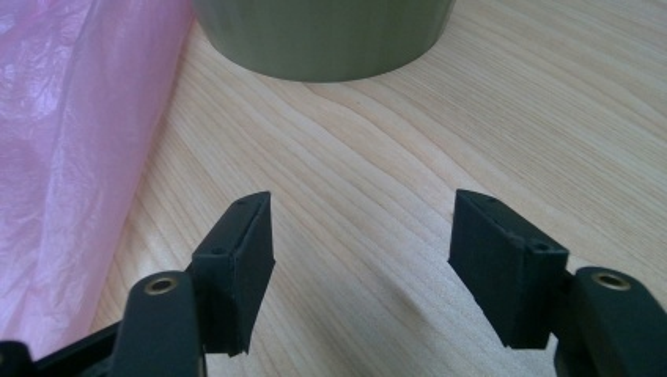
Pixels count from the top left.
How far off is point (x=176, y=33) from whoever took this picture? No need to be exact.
Estimated at 20 cm.

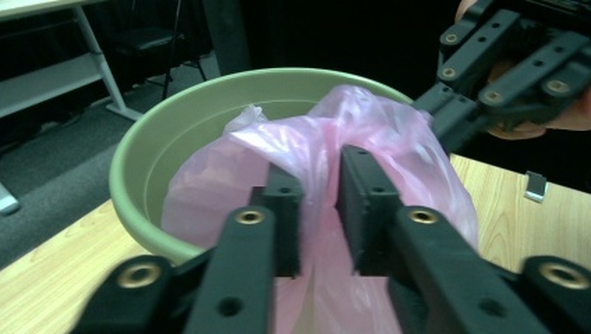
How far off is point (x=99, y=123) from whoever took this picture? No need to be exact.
Estimated at 184 cm.

